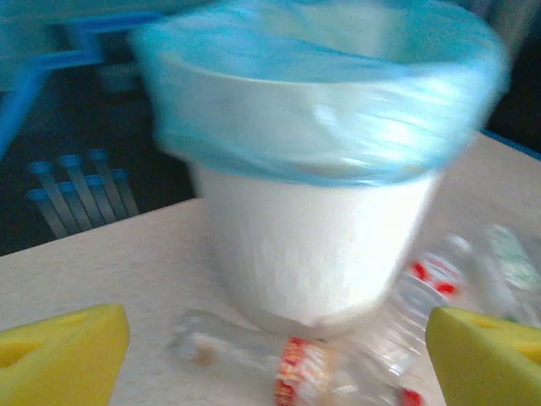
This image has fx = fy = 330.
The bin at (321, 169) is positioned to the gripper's right.
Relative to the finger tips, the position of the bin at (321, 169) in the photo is higher.
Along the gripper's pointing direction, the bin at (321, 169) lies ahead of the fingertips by 12 cm.
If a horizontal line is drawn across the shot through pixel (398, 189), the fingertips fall below it.
